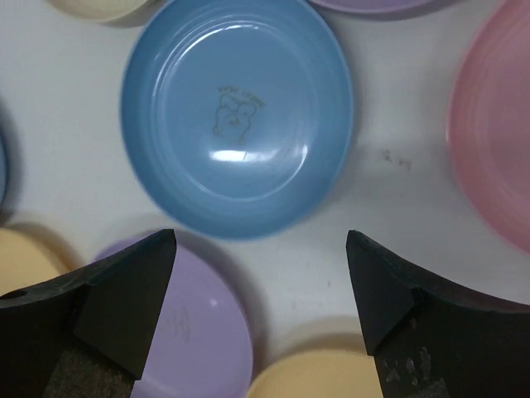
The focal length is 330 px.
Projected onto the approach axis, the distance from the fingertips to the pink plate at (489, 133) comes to 10 centimetres.
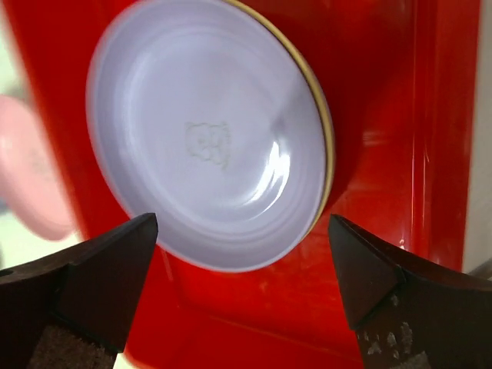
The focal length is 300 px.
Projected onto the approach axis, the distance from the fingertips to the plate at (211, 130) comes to 10 centimetres.
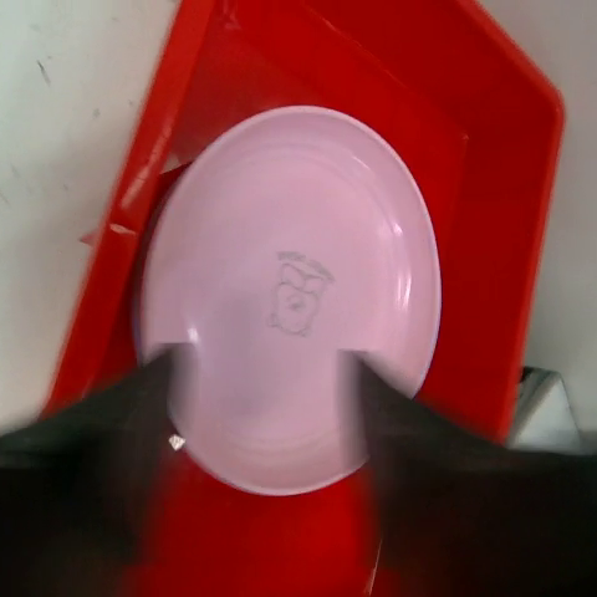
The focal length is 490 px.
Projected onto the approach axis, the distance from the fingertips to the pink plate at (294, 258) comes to 11 centimetres.
